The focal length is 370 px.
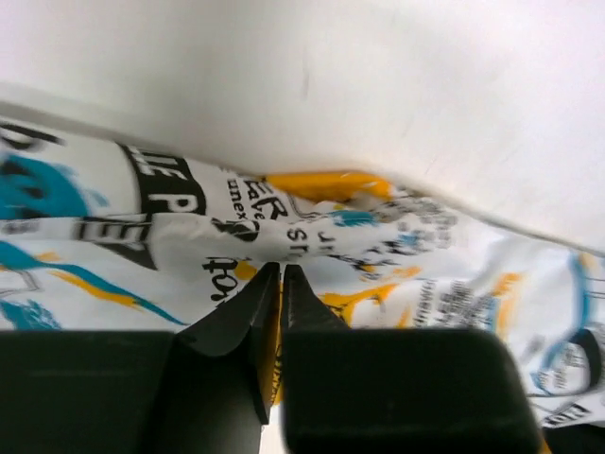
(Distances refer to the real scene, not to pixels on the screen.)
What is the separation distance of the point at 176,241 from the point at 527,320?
17.2 cm

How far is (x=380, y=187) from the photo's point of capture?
155mm

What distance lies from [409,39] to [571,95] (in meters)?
0.077

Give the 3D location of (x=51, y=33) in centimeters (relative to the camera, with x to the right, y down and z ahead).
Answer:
(-7.4, -6.0, 11.1)

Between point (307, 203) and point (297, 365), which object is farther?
point (307, 203)

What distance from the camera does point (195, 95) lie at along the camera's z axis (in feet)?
0.420

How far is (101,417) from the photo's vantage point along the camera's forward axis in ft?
0.097

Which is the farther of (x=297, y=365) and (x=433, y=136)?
(x=433, y=136)

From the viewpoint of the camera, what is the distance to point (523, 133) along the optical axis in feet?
0.517

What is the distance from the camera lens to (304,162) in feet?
0.490

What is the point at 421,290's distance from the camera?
15.9 centimetres

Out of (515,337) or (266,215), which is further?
(515,337)

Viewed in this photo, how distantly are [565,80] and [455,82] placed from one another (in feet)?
0.156

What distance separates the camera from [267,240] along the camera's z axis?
13.8cm

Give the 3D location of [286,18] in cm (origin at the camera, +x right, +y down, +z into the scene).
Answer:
(-0.3, -6.8, 11.8)

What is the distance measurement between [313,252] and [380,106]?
0.061 metres

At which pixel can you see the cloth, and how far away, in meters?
(397, 246), 0.151 meters

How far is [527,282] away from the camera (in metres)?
0.181
